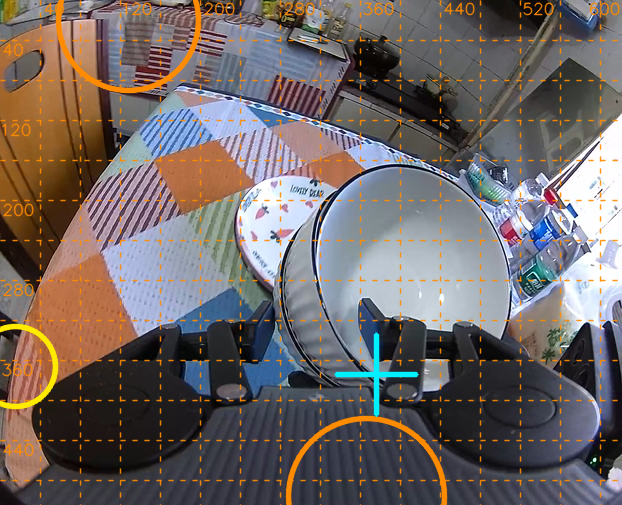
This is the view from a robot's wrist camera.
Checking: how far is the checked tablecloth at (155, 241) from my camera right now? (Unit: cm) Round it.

31 centimeters from the camera.

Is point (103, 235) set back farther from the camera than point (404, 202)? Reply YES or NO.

YES.

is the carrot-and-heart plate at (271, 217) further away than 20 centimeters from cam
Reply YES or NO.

YES.

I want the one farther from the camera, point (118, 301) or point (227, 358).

The more distant is point (118, 301).

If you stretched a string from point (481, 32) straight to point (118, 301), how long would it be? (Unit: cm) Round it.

Roughly 207 centimeters.

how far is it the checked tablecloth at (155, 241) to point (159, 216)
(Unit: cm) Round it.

Straight line: 4 centimeters.

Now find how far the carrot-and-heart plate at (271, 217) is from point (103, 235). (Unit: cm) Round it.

Around 22 centimeters.

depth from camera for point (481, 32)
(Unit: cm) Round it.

I'd say 122 centimeters.

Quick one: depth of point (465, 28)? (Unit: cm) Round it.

Approximately 122 centimeters.

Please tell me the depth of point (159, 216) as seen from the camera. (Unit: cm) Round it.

Depth: 33 centimeters.

